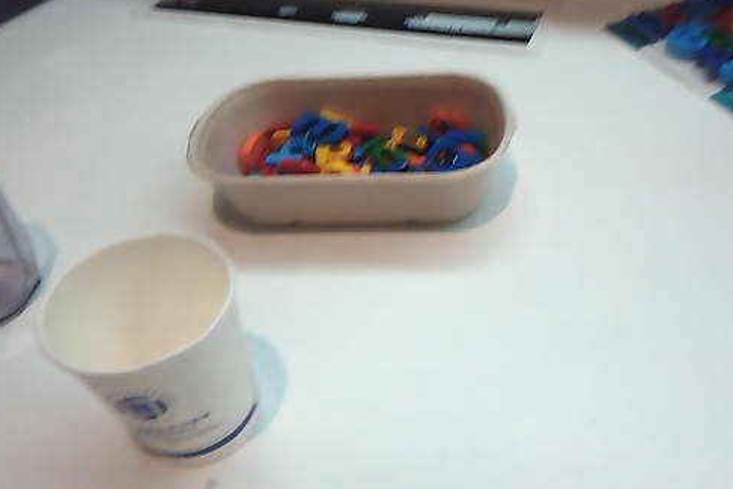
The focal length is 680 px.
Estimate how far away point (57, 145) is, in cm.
50.1
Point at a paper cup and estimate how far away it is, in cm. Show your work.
Position in the image: (139, 318)
Edge pixels: (123, 242), (167, 456)
Apparent size = sqrt((167 - 123)^2 + (456 - 242)^2) = 218 px
Real size ≈ 9.2 cm
Distance from the camera = focal length * real size / apparent size = 680 * 9.2 / 218 = 28.7 cm
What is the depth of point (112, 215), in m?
0.43
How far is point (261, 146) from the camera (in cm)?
44.5
